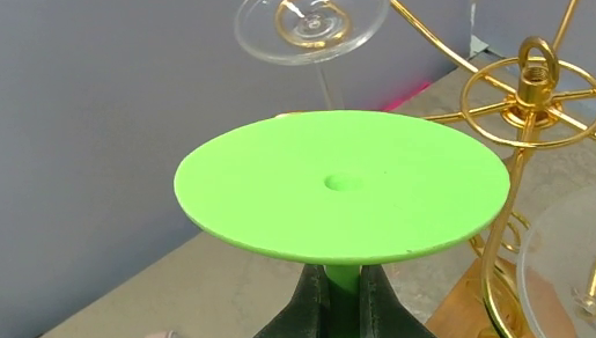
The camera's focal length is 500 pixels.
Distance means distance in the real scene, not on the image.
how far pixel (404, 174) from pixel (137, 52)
0.440 m
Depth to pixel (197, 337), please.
0.523 m
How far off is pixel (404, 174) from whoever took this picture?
0.115 m
